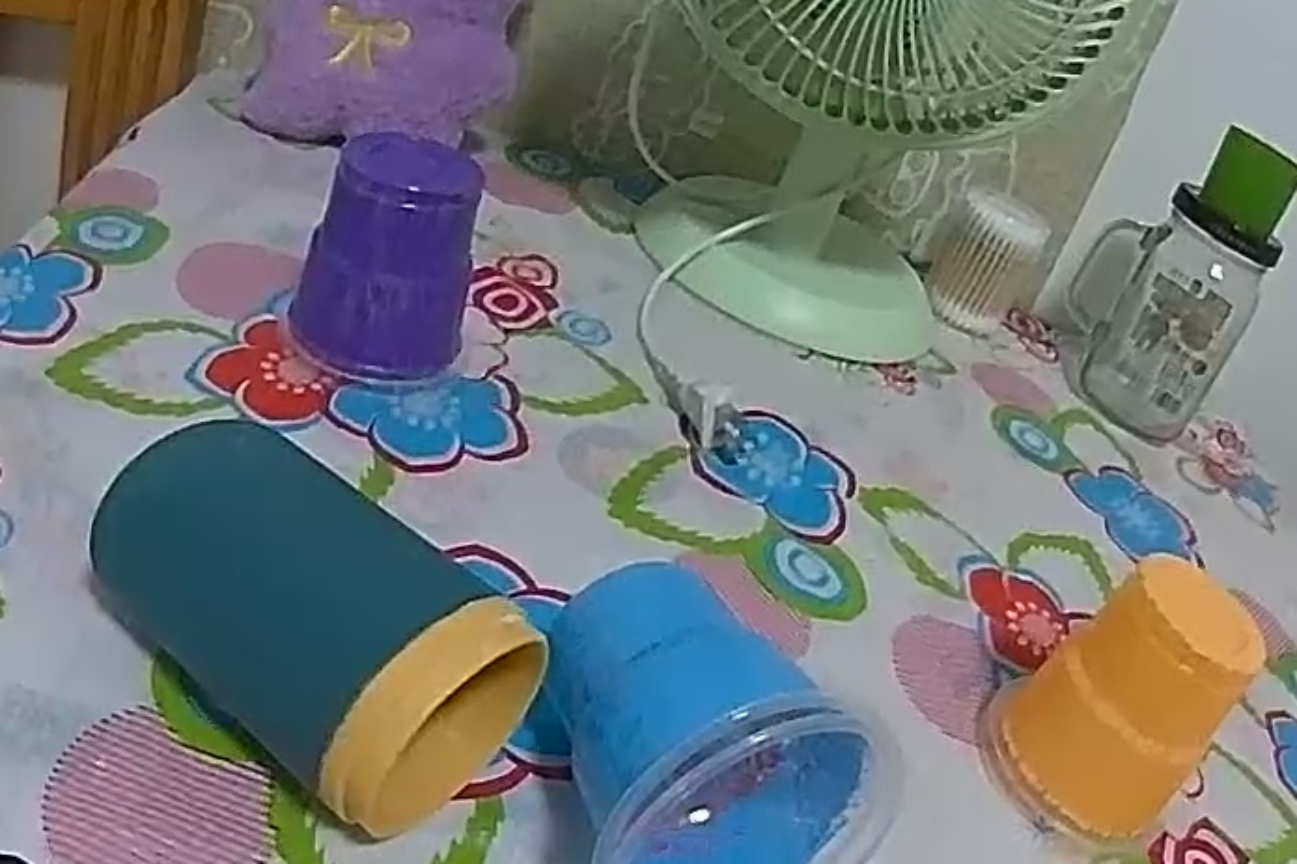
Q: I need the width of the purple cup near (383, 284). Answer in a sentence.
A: Measured across, the purple cup near (383, 284) comes to 5.7 cm.
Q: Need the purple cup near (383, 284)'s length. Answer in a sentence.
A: The maximum extent of the purple cup near (383, 284) is roughly 9.0 cm.
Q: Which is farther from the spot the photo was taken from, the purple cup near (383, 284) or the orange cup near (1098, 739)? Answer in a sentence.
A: Given the purple cup near (383, 284) and the orange cup near (1098, 739), the farther one from the lens is the purple cup.
